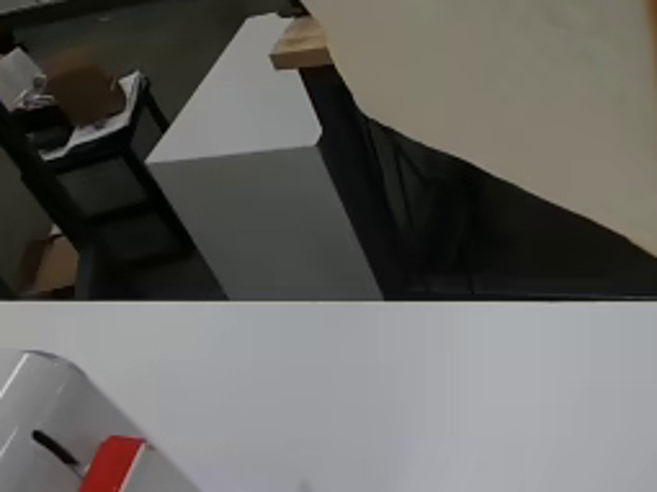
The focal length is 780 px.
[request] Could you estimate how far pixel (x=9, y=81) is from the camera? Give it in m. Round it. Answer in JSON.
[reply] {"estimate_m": 2.1}
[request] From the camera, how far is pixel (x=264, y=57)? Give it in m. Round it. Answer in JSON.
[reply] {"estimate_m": 1.7}
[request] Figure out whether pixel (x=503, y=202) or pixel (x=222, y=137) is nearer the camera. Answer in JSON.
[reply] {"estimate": "pixel (x=222, y=137)"}
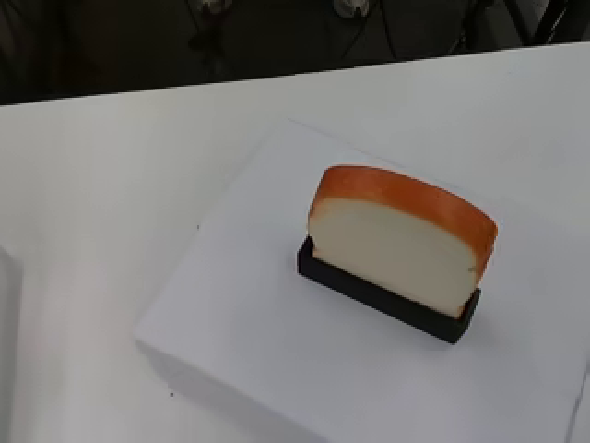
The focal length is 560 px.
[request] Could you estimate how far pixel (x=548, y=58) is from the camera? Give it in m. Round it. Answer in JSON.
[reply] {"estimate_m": 0.6}
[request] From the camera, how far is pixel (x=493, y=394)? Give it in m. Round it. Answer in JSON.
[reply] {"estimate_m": 0.4}
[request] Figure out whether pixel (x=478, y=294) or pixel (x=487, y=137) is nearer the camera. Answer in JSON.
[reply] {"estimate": "pixel (x=478, y=294)"}
